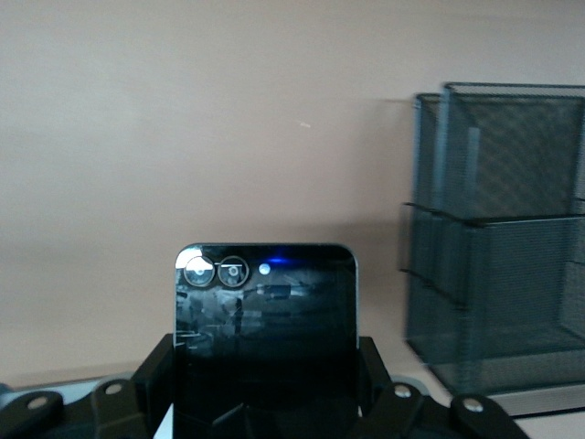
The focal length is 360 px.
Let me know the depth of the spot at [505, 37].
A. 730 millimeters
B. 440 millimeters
B
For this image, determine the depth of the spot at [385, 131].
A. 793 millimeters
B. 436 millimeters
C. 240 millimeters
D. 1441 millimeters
B
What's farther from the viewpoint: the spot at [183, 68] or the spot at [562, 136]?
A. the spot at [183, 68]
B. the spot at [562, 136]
B
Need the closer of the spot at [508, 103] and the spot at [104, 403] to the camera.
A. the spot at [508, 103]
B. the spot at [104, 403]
B
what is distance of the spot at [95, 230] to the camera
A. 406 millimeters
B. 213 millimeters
A
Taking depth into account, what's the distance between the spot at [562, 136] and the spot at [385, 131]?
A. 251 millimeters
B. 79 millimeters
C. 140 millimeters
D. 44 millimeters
A
